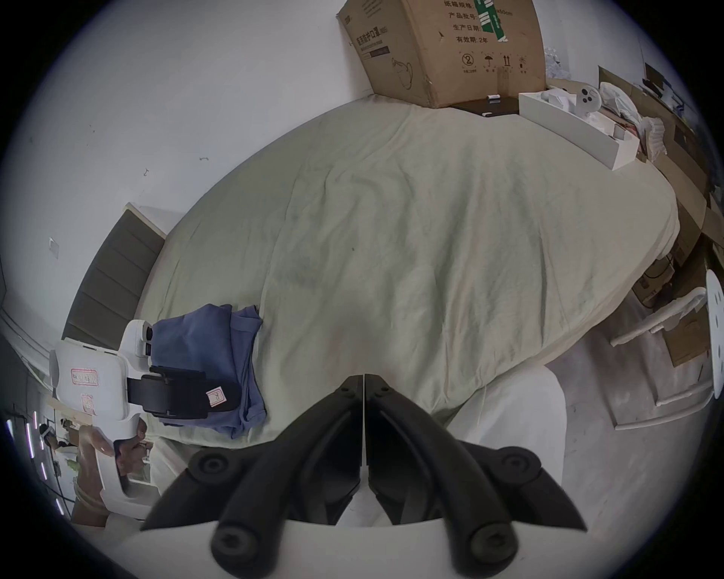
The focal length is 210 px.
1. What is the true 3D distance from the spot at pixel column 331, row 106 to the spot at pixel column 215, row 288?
Straight line: 1.023 metres.
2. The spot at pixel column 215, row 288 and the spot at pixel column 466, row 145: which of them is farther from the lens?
It would be the spot at pixel column 215, row 288.
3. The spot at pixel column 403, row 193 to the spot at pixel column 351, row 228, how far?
The distance is about 0.091 metres.
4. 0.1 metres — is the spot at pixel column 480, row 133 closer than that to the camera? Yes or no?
no
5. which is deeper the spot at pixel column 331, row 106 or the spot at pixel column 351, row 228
The spot at pixel column 331, row 106 is the more distant one.
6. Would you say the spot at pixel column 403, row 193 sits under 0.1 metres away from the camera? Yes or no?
no
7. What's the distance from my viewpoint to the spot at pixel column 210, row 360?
Roughly 0.215 metres.
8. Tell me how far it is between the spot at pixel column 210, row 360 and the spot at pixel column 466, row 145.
Best guess: 0.517 metres.
